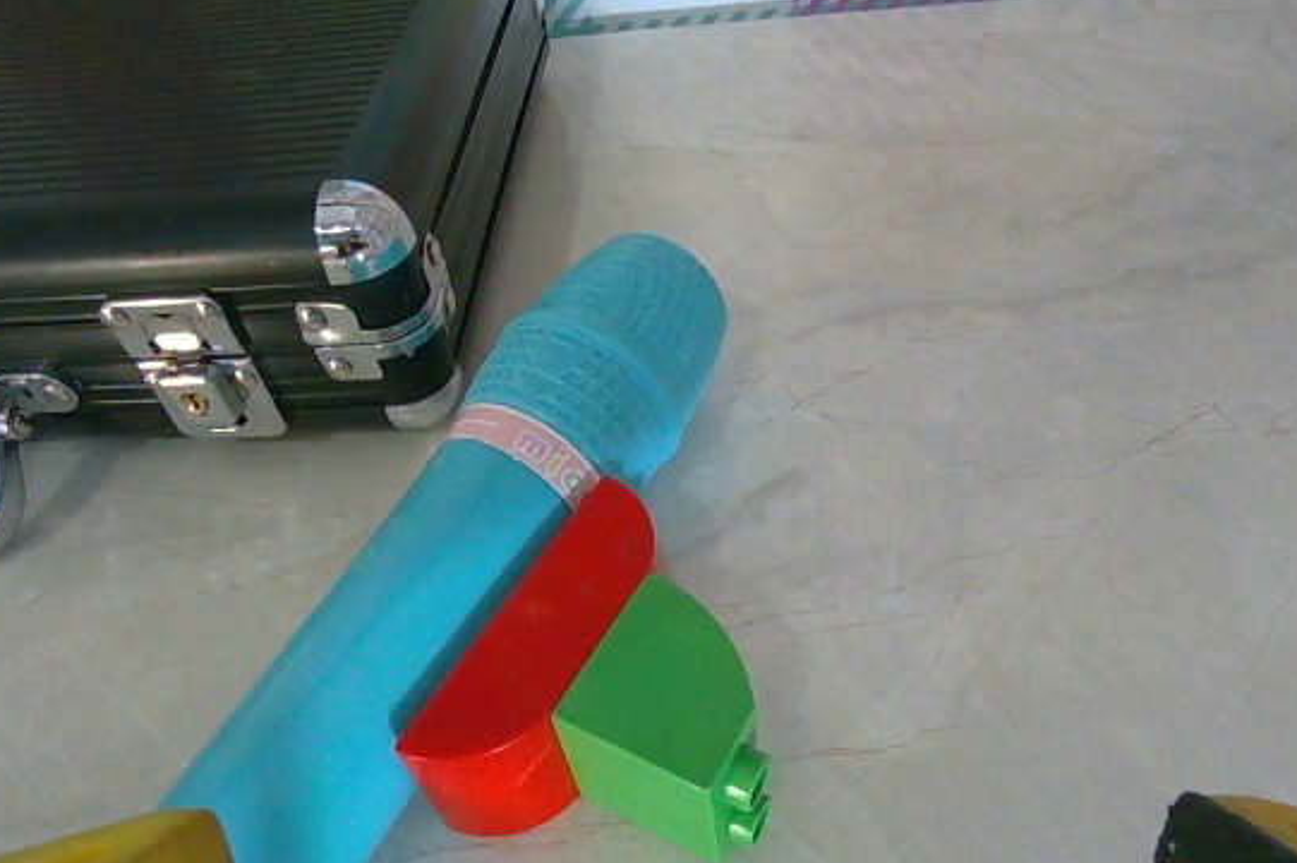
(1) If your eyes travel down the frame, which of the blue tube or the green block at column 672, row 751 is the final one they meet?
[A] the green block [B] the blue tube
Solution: A
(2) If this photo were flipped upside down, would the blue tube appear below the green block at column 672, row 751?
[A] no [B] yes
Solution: B
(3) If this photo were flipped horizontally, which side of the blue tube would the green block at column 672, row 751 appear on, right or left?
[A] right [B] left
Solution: B
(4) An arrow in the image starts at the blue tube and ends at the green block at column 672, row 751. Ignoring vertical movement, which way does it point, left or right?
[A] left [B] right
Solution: B
